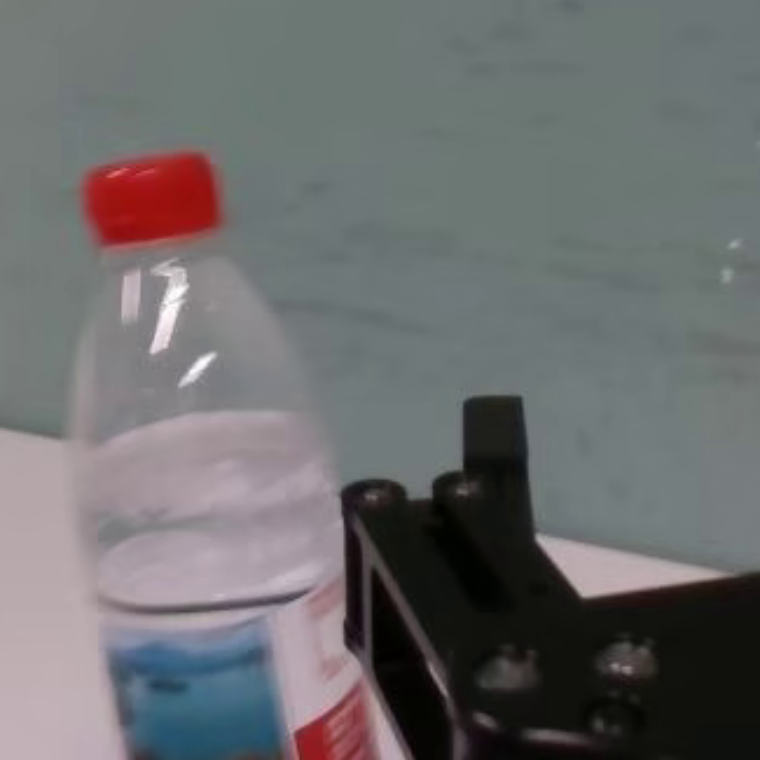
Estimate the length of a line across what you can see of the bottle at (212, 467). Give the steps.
Actual span ≈ 6.3 cm
Edge pixels: (74, 493), (331, 446)
Span in pixels = √((331 − 74)² + (493 − 446)²) = 261 px
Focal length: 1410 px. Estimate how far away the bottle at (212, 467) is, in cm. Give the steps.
Distance = focal length × actual span / span in pixels = 1410 × 6.3 / 261 = 34.0 cm
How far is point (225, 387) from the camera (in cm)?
33.6
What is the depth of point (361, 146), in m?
0.675
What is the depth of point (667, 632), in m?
0.110
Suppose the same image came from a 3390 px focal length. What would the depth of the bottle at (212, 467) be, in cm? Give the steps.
Distance = focal length × actual span / span in pixels = 3390 × 6.3 / 261 = 81.8 cm
